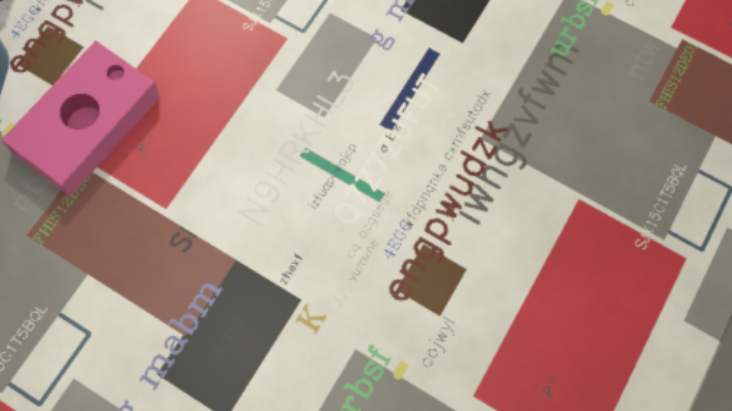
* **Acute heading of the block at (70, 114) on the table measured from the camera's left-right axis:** 55°
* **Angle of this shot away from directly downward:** 20°
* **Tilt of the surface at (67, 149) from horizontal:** 0°
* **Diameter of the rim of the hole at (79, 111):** 3 centimeters
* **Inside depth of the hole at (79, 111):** 2 centimeters
